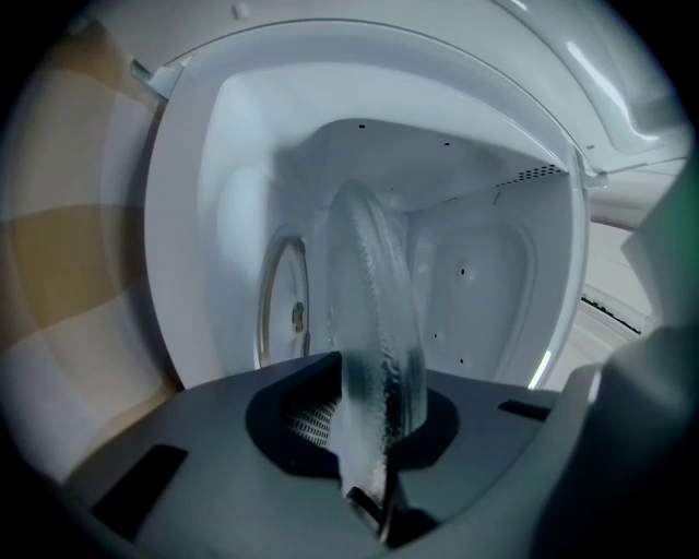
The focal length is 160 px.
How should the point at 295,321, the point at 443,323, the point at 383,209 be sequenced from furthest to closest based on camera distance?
the point at 383,209, the point at 443,323, the point at 295,321

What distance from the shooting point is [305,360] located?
0.086 metres

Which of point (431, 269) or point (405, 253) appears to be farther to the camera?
point (405, 253)

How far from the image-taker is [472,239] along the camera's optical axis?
0.153 meters

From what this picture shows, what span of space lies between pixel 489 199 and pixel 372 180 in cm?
12.0

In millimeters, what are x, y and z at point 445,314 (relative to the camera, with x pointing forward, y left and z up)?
(215, -136, -55)

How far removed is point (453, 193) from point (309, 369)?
0.199 meters

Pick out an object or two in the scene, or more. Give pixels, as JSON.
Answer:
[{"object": "small hub", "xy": [287, 310]}, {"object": "turntable plate", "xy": [371, 306]}]

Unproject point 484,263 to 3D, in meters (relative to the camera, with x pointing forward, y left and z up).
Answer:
(0.141, -0.136, 0.014)

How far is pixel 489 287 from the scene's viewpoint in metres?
0.135

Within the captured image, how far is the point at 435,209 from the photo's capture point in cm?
20.1

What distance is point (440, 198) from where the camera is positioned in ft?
0.554

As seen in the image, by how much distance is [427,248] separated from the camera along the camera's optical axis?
0.249 meters

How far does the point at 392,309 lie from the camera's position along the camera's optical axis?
7.4 centimetres

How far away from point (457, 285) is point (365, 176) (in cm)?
17.4

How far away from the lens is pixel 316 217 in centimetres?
27.2

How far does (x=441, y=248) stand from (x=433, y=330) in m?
0.129

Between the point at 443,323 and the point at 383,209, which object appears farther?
the point at 383,209
